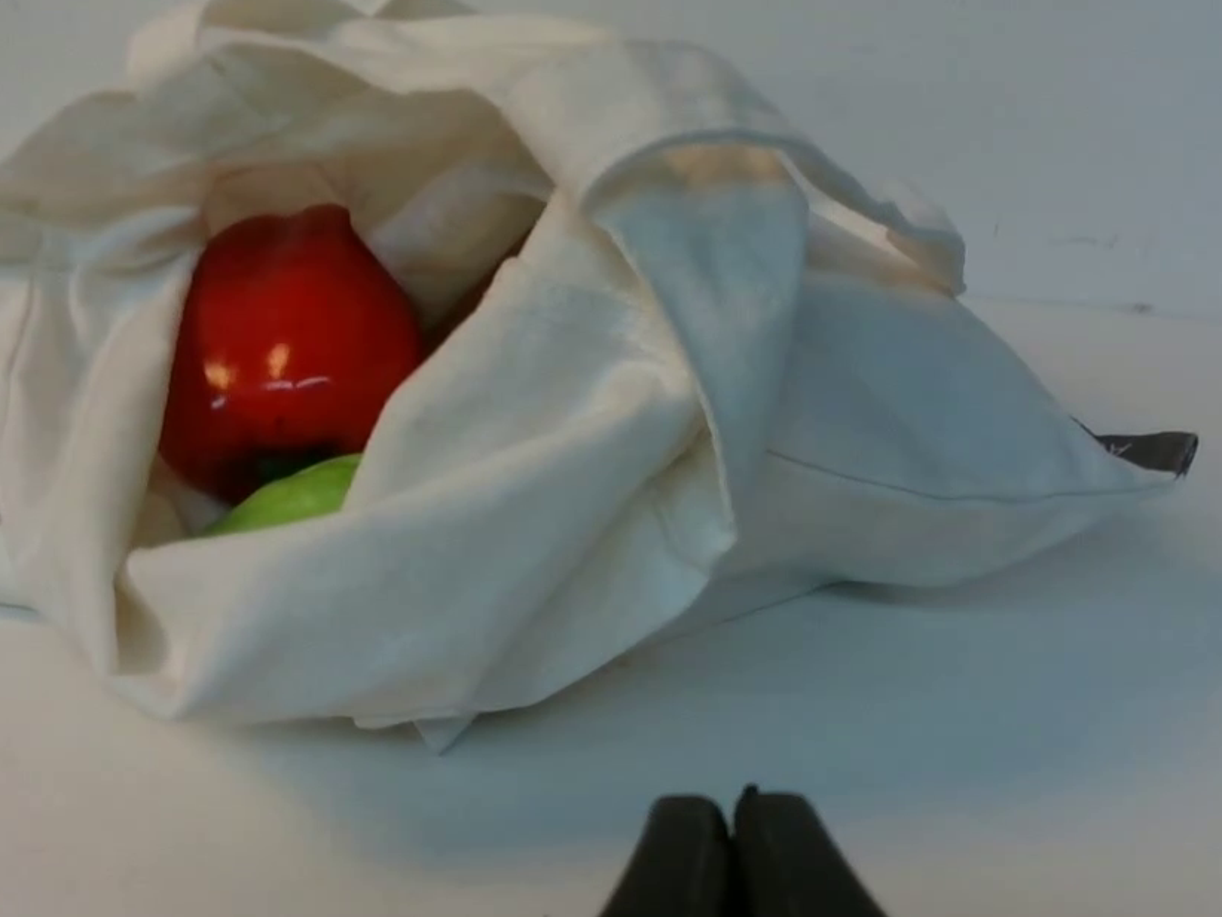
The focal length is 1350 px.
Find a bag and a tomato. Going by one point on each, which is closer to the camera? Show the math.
Bag: pixel (599, 433), depth ~ 23.6 cm
Tomato: pixel (287, 345), depth ~ 29.0 cm
Compare the depths: 23.6 < 29.0
Closer: bag
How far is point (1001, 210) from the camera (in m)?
0.503
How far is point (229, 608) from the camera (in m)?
0.240
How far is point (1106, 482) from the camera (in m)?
0.324
